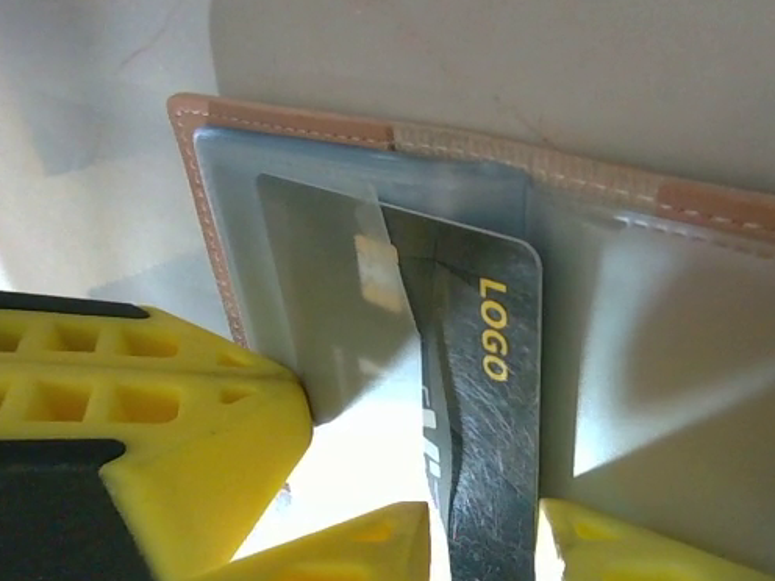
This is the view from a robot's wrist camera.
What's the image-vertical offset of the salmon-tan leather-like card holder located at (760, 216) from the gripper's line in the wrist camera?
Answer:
2.1 in up.
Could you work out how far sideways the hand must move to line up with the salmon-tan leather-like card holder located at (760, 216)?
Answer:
1.1 in to the right.
